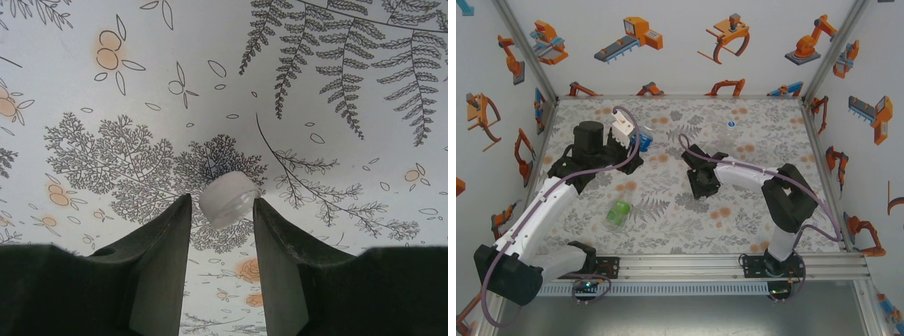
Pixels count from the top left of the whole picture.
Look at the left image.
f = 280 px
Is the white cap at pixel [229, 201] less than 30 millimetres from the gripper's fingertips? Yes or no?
Yes.
